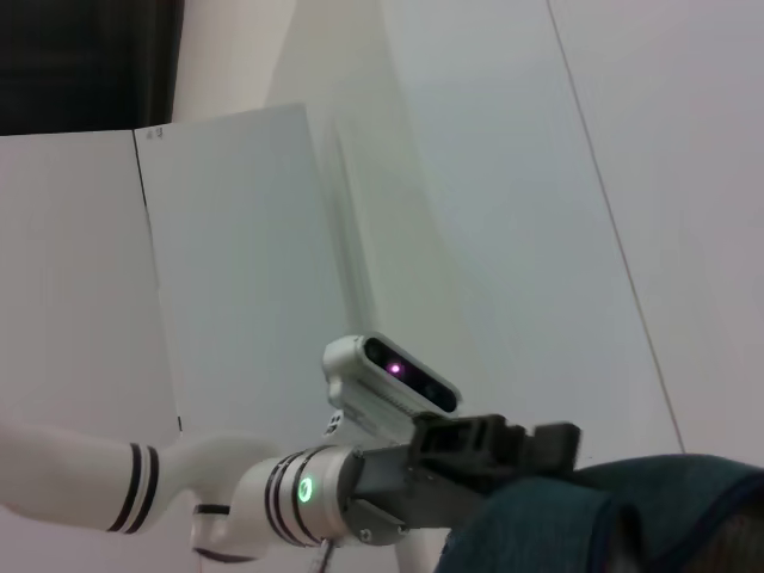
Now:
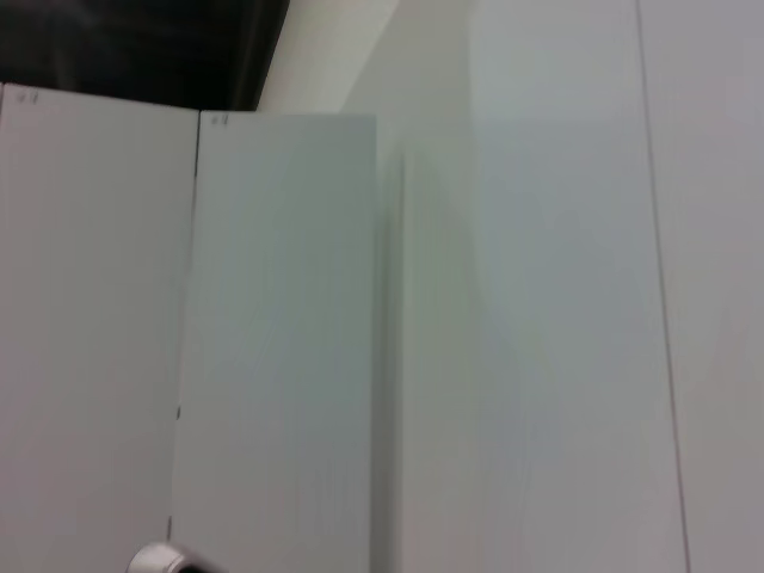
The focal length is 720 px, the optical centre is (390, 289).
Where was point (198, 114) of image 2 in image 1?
[132, 132]
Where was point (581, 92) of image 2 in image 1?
[497, 42]
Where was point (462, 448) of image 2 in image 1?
[451, 384]
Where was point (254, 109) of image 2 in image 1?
[170, 121]
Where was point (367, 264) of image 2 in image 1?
[325, 242]
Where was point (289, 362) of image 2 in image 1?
[271, 347]
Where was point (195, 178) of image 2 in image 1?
[142, 193]
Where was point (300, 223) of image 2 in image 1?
[253, 217]
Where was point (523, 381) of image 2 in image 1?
[495, 308]
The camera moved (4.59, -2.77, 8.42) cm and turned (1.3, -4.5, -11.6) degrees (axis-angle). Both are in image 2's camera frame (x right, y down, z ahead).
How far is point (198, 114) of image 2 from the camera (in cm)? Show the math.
In image 1: (132, 132)
Lens distortion: small
With the camera's turn undone = (132, 132) rotated by (-1.3, 4.5, 11.6) degrees = (229, 111)
Disparity in x = 229 - 198 = 31 px
Pixels from centre = 229 - 390 = -161 px
Depth = (focal length * move right - pixels from centre * move ahead) / disparity = (720 * 4.59 - (-161) * 8.42) / 31 = (3304.8 - (-1355.62)) / 31 = 4660.42 / 31 = 150.3 cm
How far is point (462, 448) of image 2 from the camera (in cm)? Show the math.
In image 1: (451, 384)
Lens distortion: small
With the camera's turn undone = (451, 384) rotated by (-1.3, 4.5, 11.6) degrees = (486, 418)
Disparity in y = 418 - 448 = -30 px
Pixels from centre = 418 - 289 = 129 px
Depth = (focal length * move down - pixels from centre * move ahead) / disparity = (720 * (-2.77) - 129 * 8.42) / (-30) = (-1994.4 - 1086.18) / (-30) = -3080.58 / (-30) = 102.7 cm
